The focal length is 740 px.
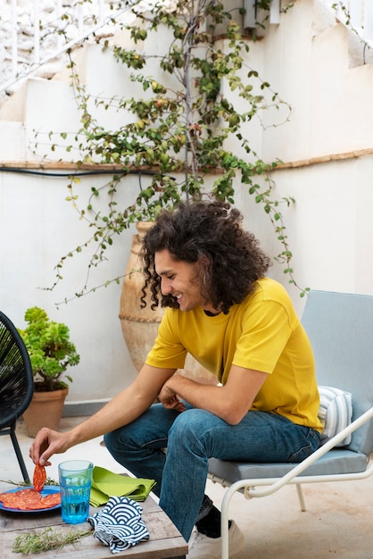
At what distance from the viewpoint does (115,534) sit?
152cm

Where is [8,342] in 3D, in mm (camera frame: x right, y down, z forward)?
(-739, 261, 3090)

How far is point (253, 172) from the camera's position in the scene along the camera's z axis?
168 inches

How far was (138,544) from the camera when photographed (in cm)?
154

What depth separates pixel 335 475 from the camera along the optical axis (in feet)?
7.02

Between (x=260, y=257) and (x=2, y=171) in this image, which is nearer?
(x=260, y=257)

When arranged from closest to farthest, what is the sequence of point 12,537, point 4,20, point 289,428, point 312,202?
point 12,537 < point 289,428 < point 312,202 < point 4,20

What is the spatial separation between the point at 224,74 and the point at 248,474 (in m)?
2.61

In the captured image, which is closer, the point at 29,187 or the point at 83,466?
the point at 83,466

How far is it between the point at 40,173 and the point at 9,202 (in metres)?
0.23

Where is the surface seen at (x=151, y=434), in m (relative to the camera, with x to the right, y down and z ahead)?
(-0.11, 0.47, 2.24)

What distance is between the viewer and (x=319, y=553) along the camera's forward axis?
2475mm

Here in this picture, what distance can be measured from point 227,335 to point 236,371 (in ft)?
0.55

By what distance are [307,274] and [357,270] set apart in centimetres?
45

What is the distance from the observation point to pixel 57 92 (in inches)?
163

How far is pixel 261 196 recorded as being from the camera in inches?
155

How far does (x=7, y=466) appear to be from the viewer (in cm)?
340

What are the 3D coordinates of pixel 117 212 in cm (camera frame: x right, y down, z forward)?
(-39, -38, 425)

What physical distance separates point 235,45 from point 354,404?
2402mm

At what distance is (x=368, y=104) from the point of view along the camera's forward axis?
3.39m

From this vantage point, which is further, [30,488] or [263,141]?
[263,141]

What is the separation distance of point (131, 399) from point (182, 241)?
53 cm

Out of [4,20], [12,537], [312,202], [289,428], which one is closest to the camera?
[12,537]
